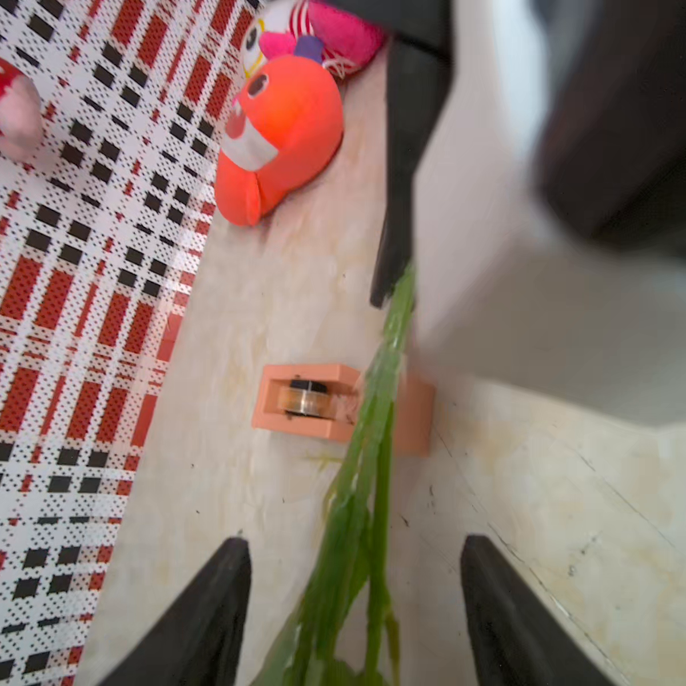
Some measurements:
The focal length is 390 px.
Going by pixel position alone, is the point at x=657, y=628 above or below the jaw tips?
below
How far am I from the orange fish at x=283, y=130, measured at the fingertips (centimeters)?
32.8 cm
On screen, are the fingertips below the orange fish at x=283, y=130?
yes
